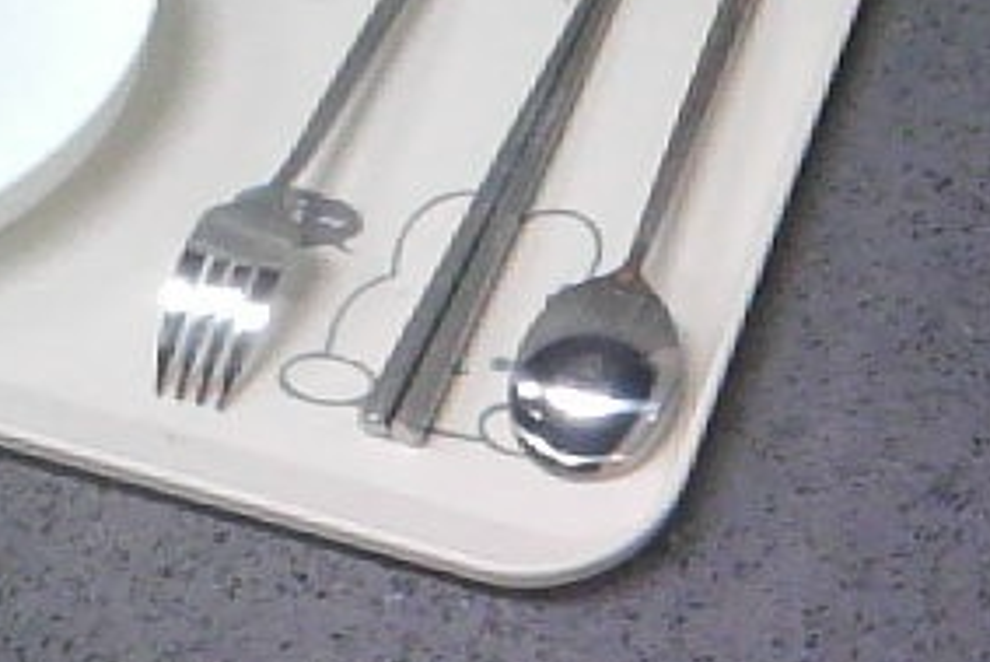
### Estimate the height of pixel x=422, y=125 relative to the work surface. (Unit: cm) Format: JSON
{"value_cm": 0.0}

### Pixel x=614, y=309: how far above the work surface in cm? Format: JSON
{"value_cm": 1.5}

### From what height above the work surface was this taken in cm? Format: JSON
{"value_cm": 31.4}

